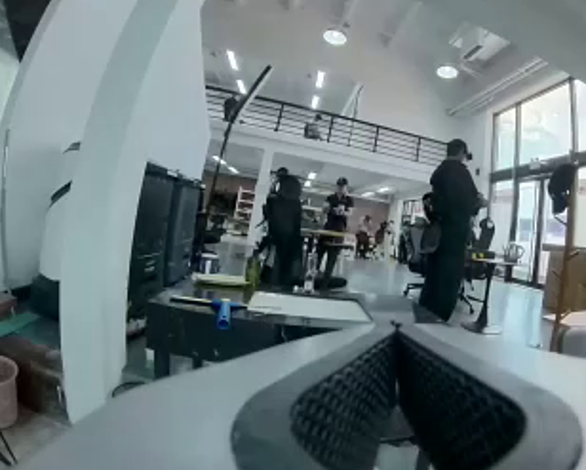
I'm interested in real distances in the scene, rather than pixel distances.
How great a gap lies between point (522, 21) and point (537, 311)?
367.8 centimetres

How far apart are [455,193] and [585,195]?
374.0 centimetres

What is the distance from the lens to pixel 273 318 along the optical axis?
93.5 cm

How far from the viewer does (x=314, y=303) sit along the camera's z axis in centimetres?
123.1

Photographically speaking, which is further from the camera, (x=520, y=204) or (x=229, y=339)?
(x=520, y=204)

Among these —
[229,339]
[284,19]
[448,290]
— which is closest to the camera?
[229,339]

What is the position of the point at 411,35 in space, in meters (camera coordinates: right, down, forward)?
(2.437, -4.536, 5.101)

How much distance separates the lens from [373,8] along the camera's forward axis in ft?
15.903

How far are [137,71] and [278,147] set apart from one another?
5.752 m

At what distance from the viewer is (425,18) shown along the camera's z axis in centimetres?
445.9

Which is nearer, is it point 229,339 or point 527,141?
point 229,339

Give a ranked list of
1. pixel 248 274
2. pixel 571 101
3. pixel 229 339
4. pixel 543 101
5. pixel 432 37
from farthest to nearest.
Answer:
1. pixel 432 37
2. pixel 543 101
3. pixel 571 101
4. pixel 248 274
5. pixel 229 339

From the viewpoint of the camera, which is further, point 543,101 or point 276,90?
point 276,90

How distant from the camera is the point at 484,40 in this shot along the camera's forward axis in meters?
3.661

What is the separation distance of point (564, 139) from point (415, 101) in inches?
149.68

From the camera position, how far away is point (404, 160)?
635.5 cm

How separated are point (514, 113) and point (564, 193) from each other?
5832 millimetres

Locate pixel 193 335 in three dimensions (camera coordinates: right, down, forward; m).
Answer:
(-0.306, 0.302, 0.898)

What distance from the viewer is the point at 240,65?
6.682 metres

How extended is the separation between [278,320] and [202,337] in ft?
0.761

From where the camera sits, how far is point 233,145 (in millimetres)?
7024

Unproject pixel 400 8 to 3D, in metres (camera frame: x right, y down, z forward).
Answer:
(1.948, -4.744, 4.552)

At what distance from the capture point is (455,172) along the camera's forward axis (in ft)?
6.694
